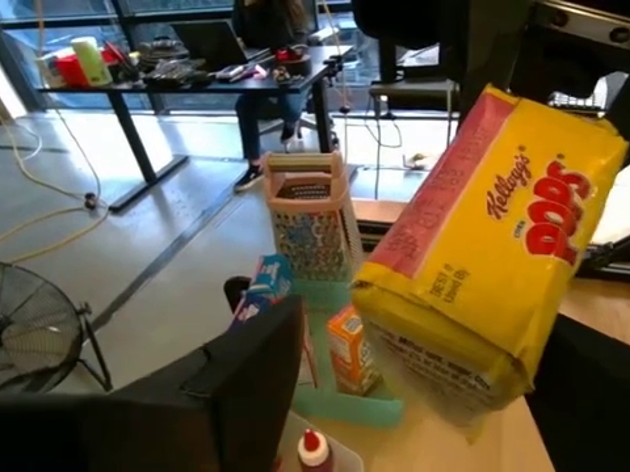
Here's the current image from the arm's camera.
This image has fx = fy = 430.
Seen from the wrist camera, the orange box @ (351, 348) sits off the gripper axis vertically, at 22.5 centimeters down.
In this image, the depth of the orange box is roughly 48.4 centimeters.
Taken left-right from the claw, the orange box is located 2.7 centimeters to the left.
